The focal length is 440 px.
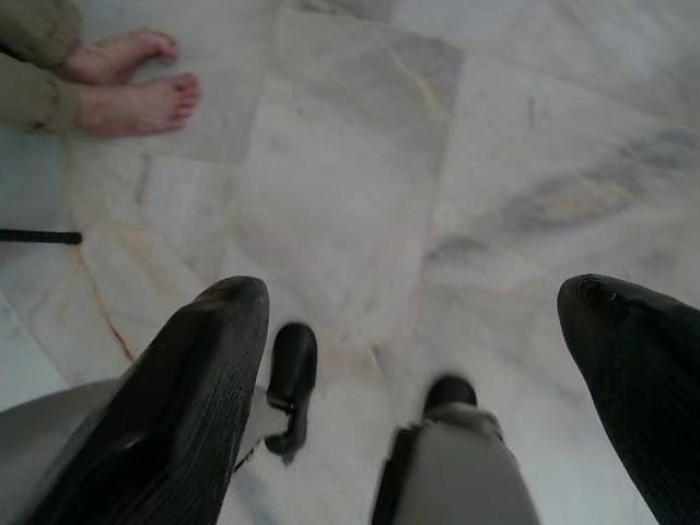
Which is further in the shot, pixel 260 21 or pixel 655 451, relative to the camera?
pixel 260 21

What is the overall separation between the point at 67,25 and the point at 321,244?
0.530 metres

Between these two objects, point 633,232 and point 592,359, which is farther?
point 633,232

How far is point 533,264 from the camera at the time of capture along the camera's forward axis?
614 mm

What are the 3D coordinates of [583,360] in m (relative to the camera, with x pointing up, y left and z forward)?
(-0.021, -0.049, 0.093)

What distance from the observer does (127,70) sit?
78.6 centimetres

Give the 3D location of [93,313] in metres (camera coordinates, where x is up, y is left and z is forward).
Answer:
(-0.094, 0.458, 0.785)

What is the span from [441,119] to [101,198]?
2.040 ft

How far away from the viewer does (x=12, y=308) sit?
83.7cm

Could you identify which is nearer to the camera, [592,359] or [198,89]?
[592,359]

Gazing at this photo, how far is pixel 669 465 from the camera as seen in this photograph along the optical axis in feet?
0.218

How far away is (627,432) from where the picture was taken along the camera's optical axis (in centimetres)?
7.7

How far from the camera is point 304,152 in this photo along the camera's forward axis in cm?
70.7

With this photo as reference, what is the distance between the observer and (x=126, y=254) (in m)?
0.780

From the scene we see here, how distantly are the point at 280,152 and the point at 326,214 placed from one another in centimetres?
13.2

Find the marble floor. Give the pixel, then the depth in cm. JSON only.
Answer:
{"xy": [361, 186], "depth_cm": 68.0}

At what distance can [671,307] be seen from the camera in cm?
7.1

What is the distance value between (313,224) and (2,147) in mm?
701
